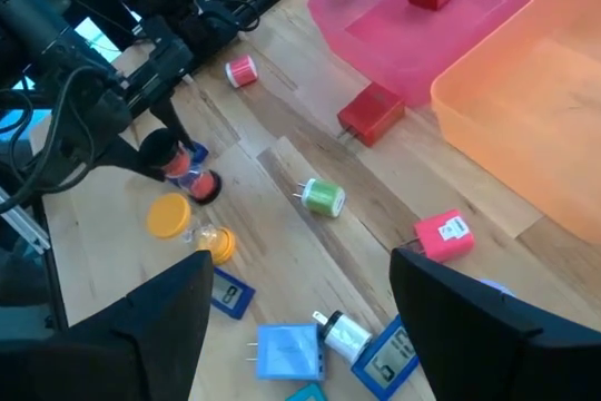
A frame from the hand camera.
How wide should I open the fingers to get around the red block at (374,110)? 6 centimetres
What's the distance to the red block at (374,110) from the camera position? 38 centimetres
